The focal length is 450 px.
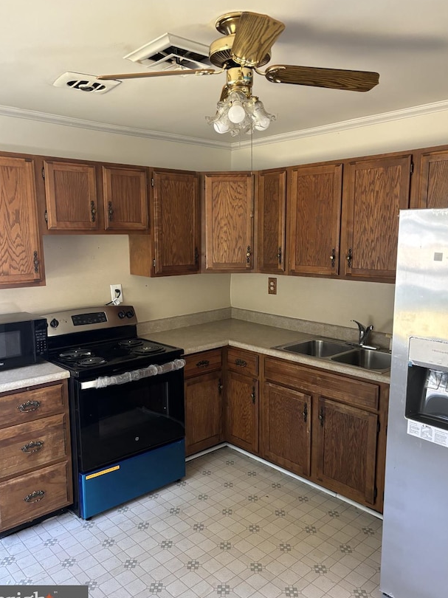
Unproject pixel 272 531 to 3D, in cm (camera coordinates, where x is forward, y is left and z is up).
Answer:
(251, -27, -130)

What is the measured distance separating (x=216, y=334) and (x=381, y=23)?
91.0 inches

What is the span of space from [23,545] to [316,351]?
86.1 inches

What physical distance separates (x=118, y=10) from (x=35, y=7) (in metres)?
0.27

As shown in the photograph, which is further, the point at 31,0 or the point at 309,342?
the point at 309,342

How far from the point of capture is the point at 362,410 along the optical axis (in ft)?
8.47

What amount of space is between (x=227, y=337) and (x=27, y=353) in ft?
4.62

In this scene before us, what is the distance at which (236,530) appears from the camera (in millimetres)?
2524

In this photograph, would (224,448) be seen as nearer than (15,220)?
No

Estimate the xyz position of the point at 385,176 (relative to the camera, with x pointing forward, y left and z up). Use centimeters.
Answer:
(261, -93, 70)

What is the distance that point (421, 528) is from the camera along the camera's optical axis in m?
1.83

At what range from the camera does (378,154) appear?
2710 mm

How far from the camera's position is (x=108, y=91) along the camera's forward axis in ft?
7.74

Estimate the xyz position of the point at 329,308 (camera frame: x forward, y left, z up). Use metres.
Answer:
(3.35, -0.78, -0.07)

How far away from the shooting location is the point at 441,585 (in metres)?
1.77

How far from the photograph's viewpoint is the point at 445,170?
238 cm

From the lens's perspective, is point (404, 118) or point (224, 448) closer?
point (404, 118)

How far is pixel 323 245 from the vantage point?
2.94 m

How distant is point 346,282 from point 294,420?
40.8 inches

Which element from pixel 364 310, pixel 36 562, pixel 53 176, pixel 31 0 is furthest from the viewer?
pixel 364 310

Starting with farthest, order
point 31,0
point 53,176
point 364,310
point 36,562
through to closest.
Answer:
point 364,310 → point 53,176 → point 36,562 → point 31,0

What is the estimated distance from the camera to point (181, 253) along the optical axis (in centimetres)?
330

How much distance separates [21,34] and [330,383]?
2.30 meters
